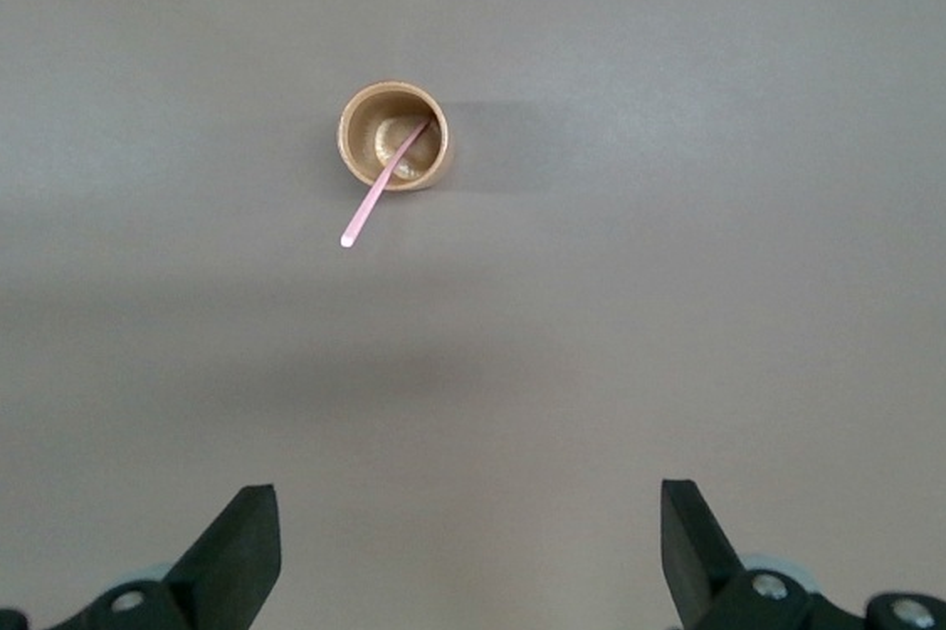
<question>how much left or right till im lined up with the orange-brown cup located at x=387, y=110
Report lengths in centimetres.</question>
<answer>Left 9.2 centimeters</answer>
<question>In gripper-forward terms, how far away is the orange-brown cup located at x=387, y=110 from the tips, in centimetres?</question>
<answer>40.7 centimeters</answer>
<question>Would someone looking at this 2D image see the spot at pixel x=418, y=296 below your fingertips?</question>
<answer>No</answer>
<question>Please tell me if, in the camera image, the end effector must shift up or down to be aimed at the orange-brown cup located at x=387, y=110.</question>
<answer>Up</answer>
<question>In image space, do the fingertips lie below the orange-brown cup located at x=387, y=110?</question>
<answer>Yes</answer>
